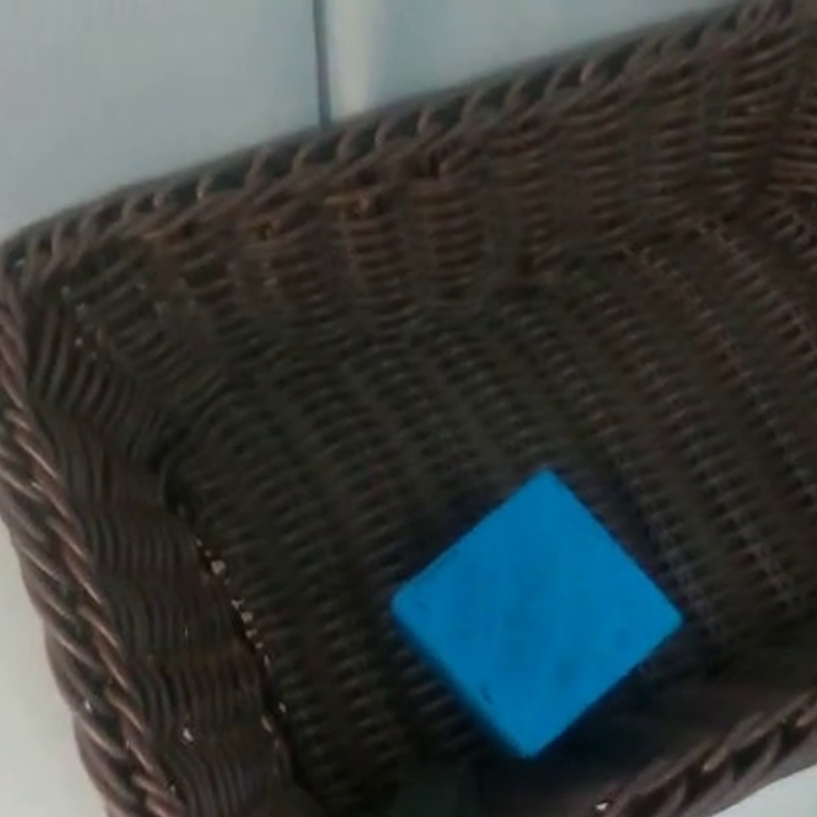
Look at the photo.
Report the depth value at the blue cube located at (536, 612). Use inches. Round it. 11 in.
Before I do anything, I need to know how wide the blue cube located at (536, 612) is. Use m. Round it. 0.05 m.
